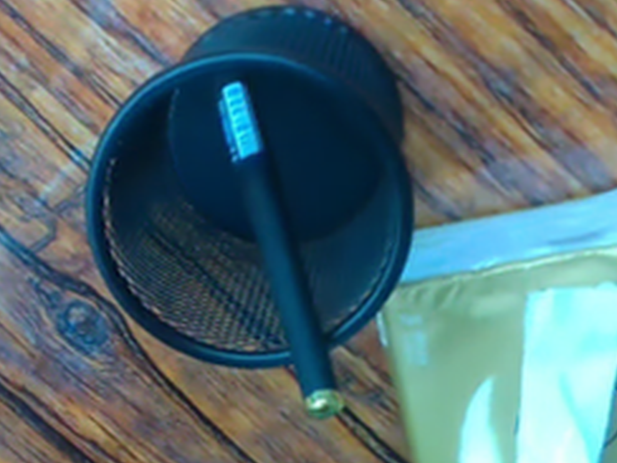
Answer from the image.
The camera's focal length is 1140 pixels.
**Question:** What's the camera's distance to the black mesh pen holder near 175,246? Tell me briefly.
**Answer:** Roughly 0.423 metres.

